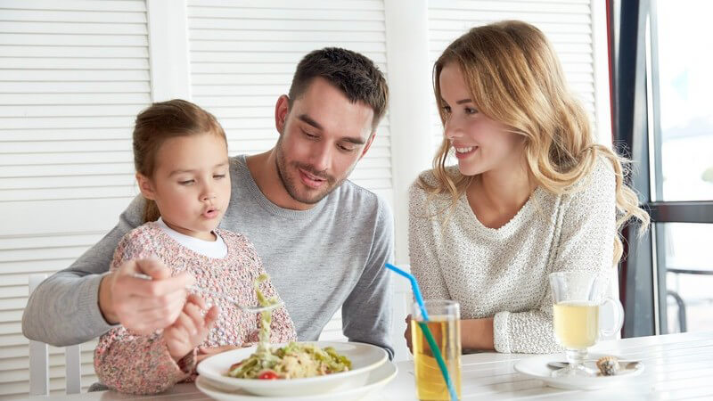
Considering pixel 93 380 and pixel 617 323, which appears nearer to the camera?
pixel 617 323

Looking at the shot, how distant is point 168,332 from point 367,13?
2.06m

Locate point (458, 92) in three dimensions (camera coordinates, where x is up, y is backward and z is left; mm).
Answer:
(288, -1900, -271)

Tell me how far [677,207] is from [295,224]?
6.54 ft

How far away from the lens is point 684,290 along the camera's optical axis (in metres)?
3.34

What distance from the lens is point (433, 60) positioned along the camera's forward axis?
3012mm

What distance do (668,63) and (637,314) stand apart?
3.87ft

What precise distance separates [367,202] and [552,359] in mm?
828

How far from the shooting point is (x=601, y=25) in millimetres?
3340

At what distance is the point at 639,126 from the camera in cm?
337

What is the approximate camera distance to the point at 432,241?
6.45 ft

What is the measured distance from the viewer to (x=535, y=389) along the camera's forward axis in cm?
121

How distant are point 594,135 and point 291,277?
6.48ft

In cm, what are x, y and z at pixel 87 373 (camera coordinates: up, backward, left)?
(-64, -263, 99)

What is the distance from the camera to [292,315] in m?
1.96

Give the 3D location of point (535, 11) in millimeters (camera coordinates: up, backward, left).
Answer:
(856, -3236, -808)

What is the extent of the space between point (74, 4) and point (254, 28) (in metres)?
0.66

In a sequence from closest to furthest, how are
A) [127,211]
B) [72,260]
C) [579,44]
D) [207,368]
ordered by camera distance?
[207,368]
[127,211]
[72,260]
[579,44]

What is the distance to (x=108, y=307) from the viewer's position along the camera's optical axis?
1.15m

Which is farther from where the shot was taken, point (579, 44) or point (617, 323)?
point (579, 44)

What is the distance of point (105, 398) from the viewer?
4.15 feet

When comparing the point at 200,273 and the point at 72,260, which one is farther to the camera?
the point at 72,260

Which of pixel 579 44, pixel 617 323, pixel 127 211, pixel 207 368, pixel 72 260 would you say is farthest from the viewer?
pixel 579 44
